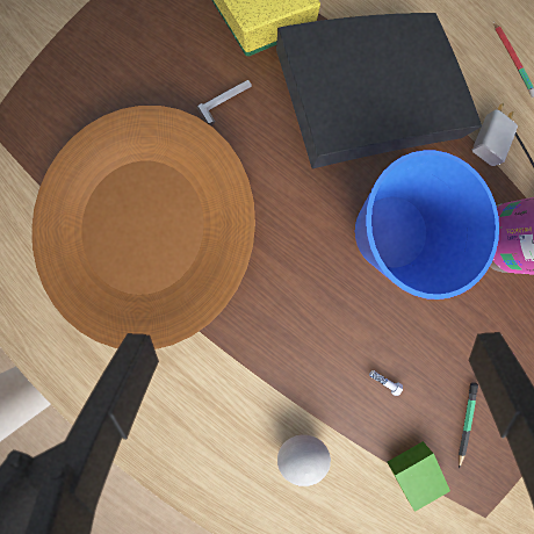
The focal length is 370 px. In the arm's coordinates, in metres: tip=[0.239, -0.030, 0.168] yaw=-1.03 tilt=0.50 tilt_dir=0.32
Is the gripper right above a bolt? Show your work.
Bolt: pixel (388, 383)
Going straight down, the gripper lands at: (287, 296)
Gap right in the image: about 0.080 m
Gap up in the image: about -0.073 m
Image right, in the arm's axes = (cos(yaw), sin(yaw)) = (cos(-1.03), sin(-1.03)) = (0.515, -0.857)
Image up, in the arm's axes = (-sin(yaw), cos(yaw)) = (0.857, 0.515)
Move = gap right * image right + gap up * image up = 0.080 * (0.515, -0.857) + (-0.073) * (0.857, 0.515) = (-0.021, -0.106) m
Target = tip + move = (0.239, -0.030) + (-0.021, -0.106) = (0.218, -0.136) m
Distance to move = sqrt((-0.021)^2 + (-0.106)^2) = 0.108 m
Lined up (within 0.02 m)? 0.108 >= 0.02, so no
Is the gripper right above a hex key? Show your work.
Hex key: pixel (218, 100)
Going straight down, the gripper lands at: (287, 296)
Gap right in the image: about -0.055 m
Gap up in the image: about 0.155 m
Image right, in the arm's axes = (cos(yaw), sin(yaw)) = (cos(-1.03), sin(-1.03)) = (0.515, -0.857)
Image up, in the arm's axes = (-sin(yaw), cos(yaw)) = (0.857, 0.515)
Move = gap right * image right + gap up * image up = -0.055 * (0.515, -0.857) + 0.155 * (0.857, 0.515) = (0.105, 0.127) m
Target = tip + move = (0.239, -0.030) + (0.105, 0.127) = (0.344, 0.097) m
Distance to move = sqrt(0.105^2 + 0.127^2) = 0.165 m
Lined up (within 0.02 m)? 0.165 >= 0.02, so no
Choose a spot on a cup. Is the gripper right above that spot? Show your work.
Cup: pixel (430, 225)
Going straight down, the gripper lands at: (287, 296)
Gap right in the image: about 0.112 m
Gap up in the image: about 0.055 m
Image right, in the arm's axes = (cos(yaw), sin(yaw)) = (cos(-1.03), sin(-1.03)) = (0.515, -0.857)
Image up, in the arm's axes = (-sin(yaw), cos(yaw)) = (0.857, 0.515)
Move = gap right * image right + gap up * image up = 0.112 * (0.515, -0.857) + 0.055 * (0.857, 0.515) = (0.105, -0.068) m
Target = tip + move = (0.239, -0.030) + (0.105, -0.068) = (0.344, -0.098) m
Distance to move = sqrt(0.105^2 + (-0.068)^2) = 0.125 m
Lined up (within 0.02 m)? 0.125 >= 0.02, so no
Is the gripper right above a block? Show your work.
Block: pixel (419, 476)
Going straight down, the gripper lands at: (287, 296)
Gap right in the image: about 0.110 m
Gap up in the image: about -0.159 m
Image right, in the arm's axes = (cos(yaw), sin(yaw)) = (cos(-1.03), sin(-1.03)) = (0.515, -0.857)
Image up, in the arm's axes = (-sin(yaw), cos(yaw)) = (0.857, 0.515)
Move = gap right * image right + gap up * image up = 0.110 * (0.515, -0.857) + (-0.159) * (0.857, 0.515) = (-0.080, -0.176) m
Target = tip + move = (0.239, -0.030) + (-0.080, -0.176) = (0.159, -0.206) m
Distance to move = sqrt((-0.080)^2 + (-0.176)^2) = 0.193 m
Lined up (within 0.02 m)? 0.193 >= 0.02, so no
